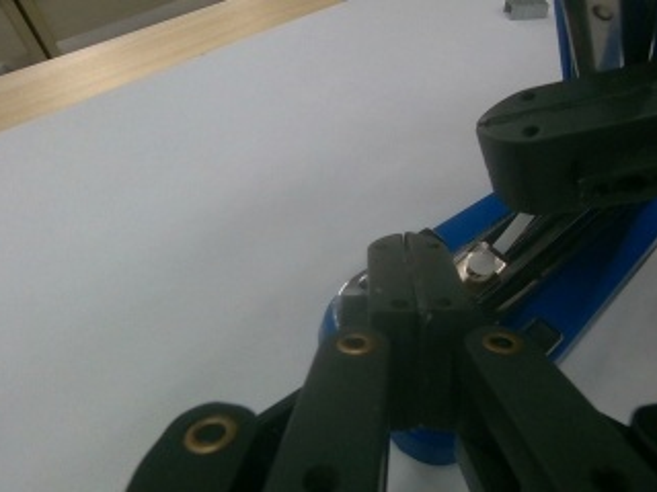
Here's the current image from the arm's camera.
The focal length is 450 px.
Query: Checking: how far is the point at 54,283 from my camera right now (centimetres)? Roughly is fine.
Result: roughly 16 cm
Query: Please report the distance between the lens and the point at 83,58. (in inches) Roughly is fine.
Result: roughly 12 in
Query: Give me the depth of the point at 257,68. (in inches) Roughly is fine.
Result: roughly 9 in
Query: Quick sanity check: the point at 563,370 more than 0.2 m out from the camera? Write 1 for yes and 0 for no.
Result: 0
